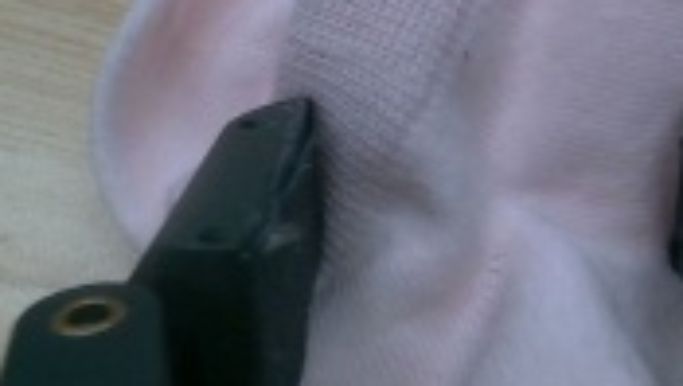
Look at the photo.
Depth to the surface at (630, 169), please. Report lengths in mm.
93 millimeters
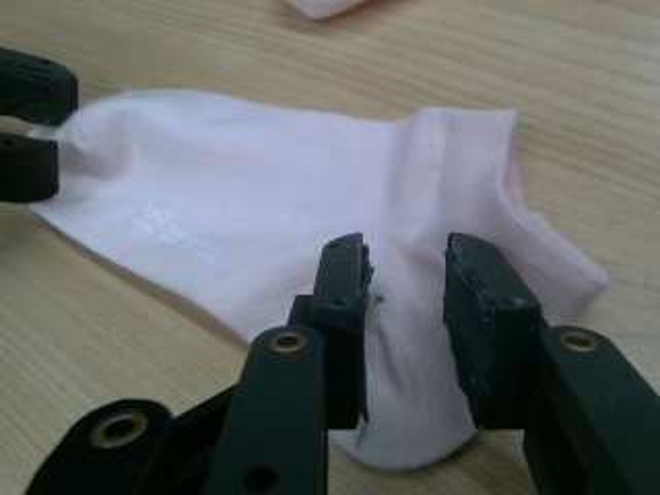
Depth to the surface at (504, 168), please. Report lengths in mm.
96 millimeters
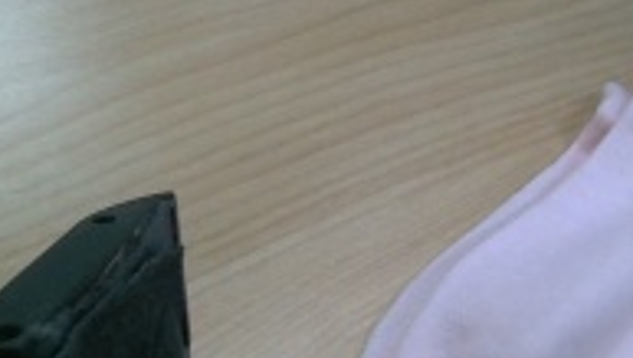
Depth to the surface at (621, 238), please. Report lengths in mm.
183 millimeters
